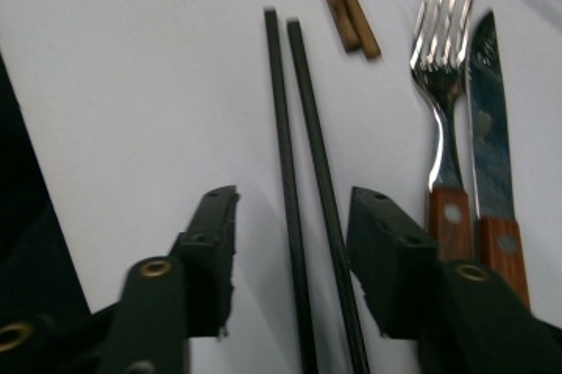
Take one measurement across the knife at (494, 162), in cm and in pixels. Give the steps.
Real size ≈ 1.4 cm
Opposite edges: (473, 165), (509, 161)
Apparent size = sqrt((509 - 473)^2 + (165 - 161)^2) = 36 px
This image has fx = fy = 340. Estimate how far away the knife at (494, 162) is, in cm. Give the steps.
Depth = focal length * real size / apparent size = 340 * 1.4 / 36 = 13.2 cm
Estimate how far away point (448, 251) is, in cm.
11.3
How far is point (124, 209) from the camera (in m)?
0.13
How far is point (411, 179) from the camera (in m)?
0.13
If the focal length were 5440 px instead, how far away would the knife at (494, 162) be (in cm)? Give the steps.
Depth = focal length * real size / apparent size = 5440 * 1.4 / 36 = 211.6 cm
